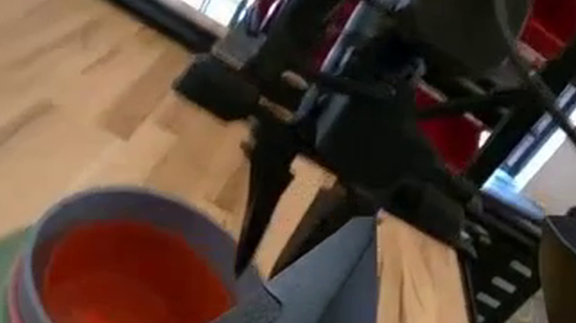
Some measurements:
The distance between the lens and pixel 273,194 is 34.8 cm.
The distance between the lens and pixel 562,313 is 8.1 cm.
Pixel 415,201 and pixel 185,171 differ in depth, and the closer of them is pixel 415,201.
The distance from the camera to pixel 488,223 is 94.7 cm.
As far as I can tell, pixel 433,313 is 67.6 cm from the camera.
Pixel 99,131 has a depth from the camera of 62.8 cm.
The actual distance between pixel 415,201 and pixel 562,313 is close to 26.1 cm.
